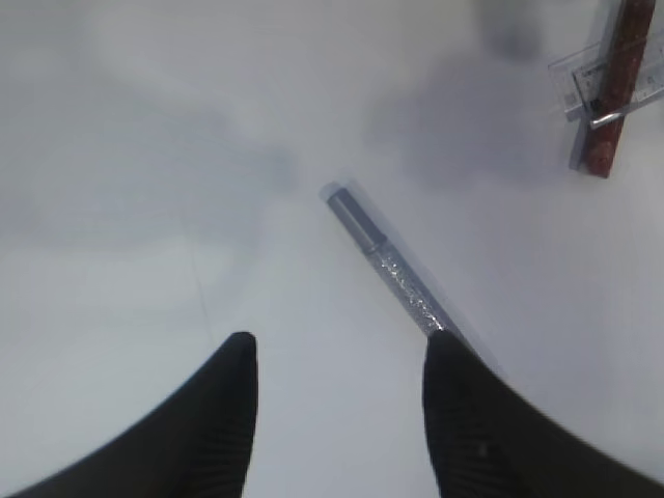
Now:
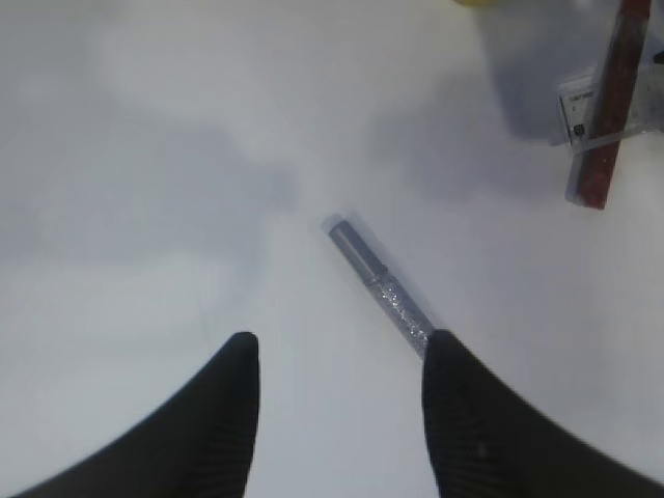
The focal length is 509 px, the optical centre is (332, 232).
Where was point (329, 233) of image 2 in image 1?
[327, 202]
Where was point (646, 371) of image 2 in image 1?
[645, 343]
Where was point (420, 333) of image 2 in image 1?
[420, 302]
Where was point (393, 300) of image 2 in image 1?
[392, 269]
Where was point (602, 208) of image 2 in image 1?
[606, 176]
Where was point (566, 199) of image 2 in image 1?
[570, 167]
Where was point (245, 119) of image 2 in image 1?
[241, 82]
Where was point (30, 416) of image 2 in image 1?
[25, 382]
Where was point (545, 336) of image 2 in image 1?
[544, 307]
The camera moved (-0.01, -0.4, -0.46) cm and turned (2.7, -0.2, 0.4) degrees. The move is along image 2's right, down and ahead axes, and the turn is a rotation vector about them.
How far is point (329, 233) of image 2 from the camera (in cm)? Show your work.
Match in image 1: (327, 202)
Lens distortion: small
With the camera's turn undone = (327, 202) rotated by (-2.7, 0.2, -0.4) degrees = (329, 226)
Disparity in y = 226 − 233 = -7 px, too small to triangulate
Depth by eye ≈ 24.6 cm
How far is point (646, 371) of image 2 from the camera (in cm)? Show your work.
Match in image 1: (645, 343)
Lens distortion: small
With the camera's turn undone = (645, 343) rotated by (-2.7, 0.2, -0.4) degrees = (652, 366)
Disparity in x = 652 − 646 = 6 px, too small to triangulate
Depth by eye ≈ 27.1 cm
